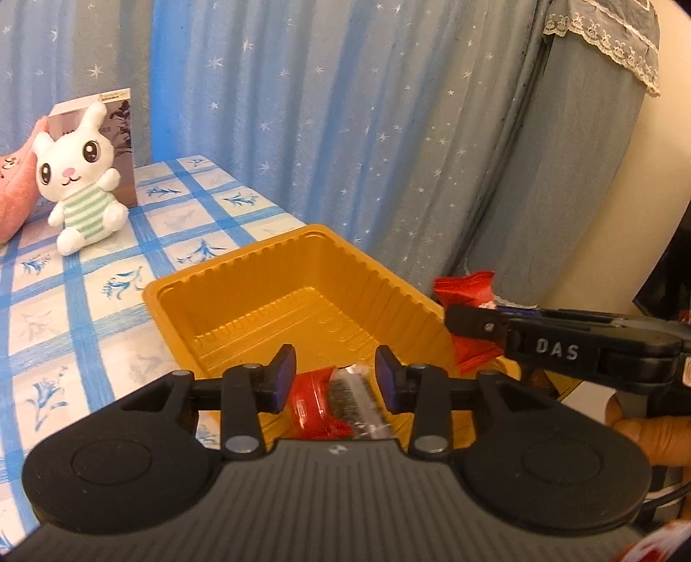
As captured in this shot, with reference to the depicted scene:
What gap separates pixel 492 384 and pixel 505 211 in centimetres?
110.3

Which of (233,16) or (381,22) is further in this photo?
(381,22)

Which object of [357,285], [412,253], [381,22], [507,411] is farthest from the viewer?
[412,253]

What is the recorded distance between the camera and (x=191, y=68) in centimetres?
53.6

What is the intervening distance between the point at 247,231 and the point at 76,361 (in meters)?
0.285

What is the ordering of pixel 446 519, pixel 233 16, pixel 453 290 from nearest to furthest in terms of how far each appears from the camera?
pixel 446 519
pixel 453 290
pixel 233 16

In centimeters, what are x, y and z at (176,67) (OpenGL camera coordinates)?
(-34.0, 43.4, -51.9)

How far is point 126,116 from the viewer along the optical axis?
35.1 centimetres

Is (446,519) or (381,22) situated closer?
(446,519)

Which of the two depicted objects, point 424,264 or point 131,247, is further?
point 424,264

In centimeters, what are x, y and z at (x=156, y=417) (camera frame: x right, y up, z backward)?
(-4.2, -3.3, -6.1)

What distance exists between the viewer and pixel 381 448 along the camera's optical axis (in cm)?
5.8

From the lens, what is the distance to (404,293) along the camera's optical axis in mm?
303

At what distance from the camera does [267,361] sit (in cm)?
28.8

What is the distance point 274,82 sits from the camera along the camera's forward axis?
0.623 meters

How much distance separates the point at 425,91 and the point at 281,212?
25.82 inches

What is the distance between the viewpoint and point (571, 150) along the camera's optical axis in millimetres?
733

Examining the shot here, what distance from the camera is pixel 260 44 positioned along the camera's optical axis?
21.18 inches

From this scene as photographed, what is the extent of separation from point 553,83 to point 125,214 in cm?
112.3

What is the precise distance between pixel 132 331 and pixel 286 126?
1.946 ft

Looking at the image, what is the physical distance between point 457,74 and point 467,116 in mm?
152

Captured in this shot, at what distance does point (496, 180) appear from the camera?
41.57 inches

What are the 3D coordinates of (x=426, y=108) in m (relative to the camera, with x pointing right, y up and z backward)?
(0.277, 0.510, -0.885)
